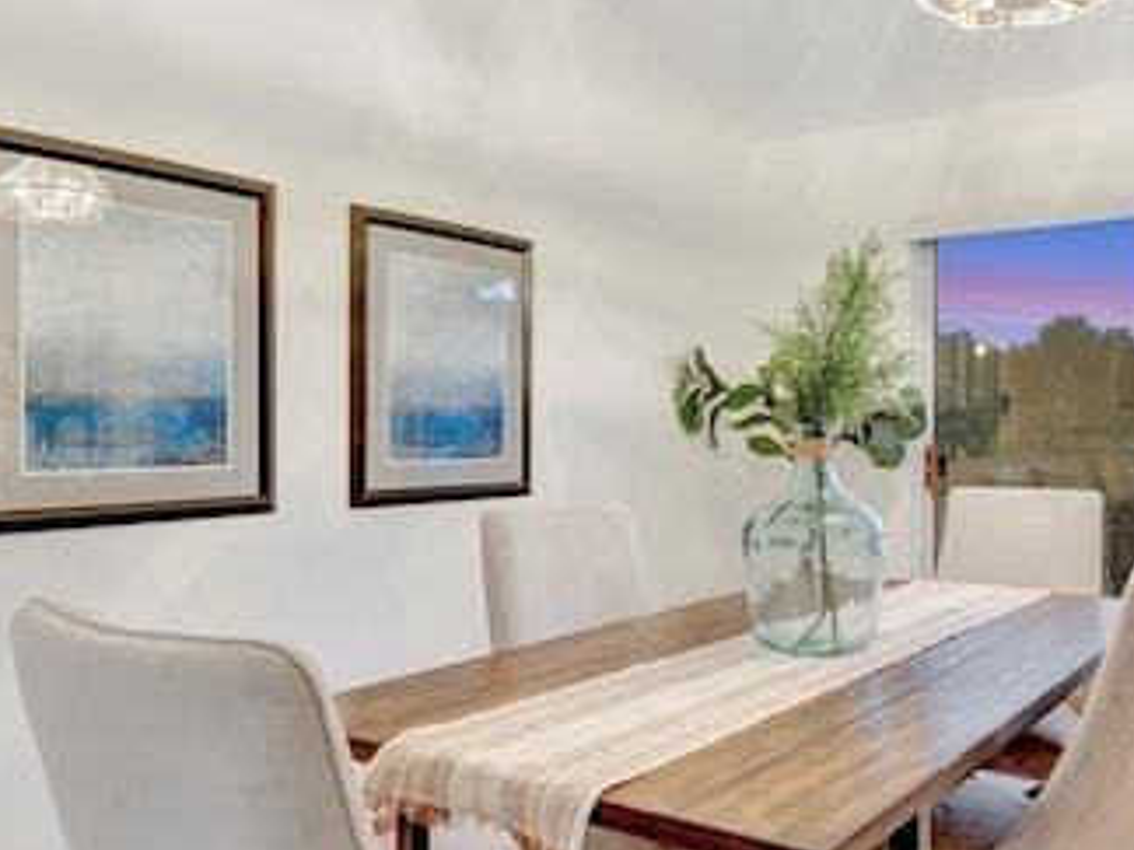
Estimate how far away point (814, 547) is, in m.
1.860
